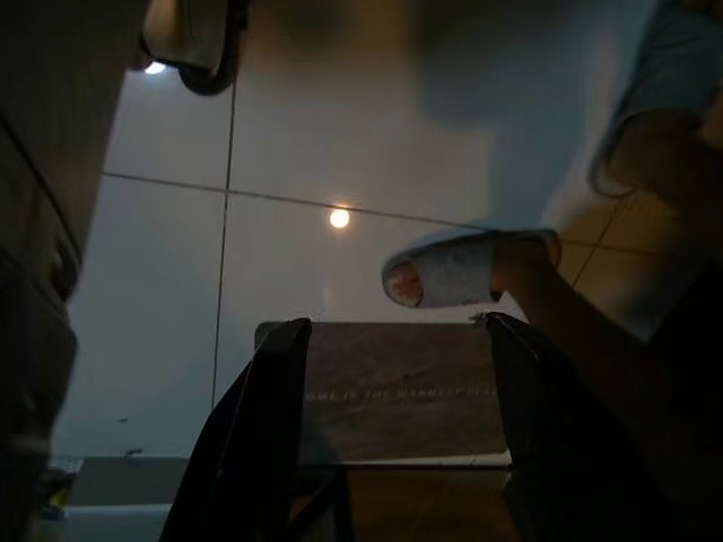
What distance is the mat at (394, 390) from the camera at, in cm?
81.3 centimetres

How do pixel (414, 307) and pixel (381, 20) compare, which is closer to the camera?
pixel (381, 20)

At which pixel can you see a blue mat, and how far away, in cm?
blue mat not found

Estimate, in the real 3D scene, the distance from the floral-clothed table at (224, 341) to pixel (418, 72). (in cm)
not in view

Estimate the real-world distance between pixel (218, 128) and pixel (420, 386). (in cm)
54.5 centimetres

